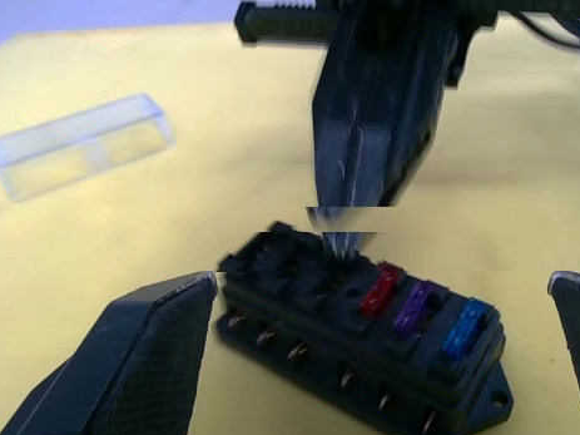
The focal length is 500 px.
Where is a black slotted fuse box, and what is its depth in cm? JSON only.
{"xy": [385, 344], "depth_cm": 14.0}
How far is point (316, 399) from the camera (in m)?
0.162
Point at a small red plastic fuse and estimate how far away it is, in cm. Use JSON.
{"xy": [382, 288], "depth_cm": 15.4}
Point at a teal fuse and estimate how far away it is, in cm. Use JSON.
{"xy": [457, 341], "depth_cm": 13.7}
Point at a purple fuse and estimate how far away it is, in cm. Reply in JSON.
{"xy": [410, 314], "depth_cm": 14.6}
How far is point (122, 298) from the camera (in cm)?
7.8
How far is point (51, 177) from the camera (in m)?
0.275
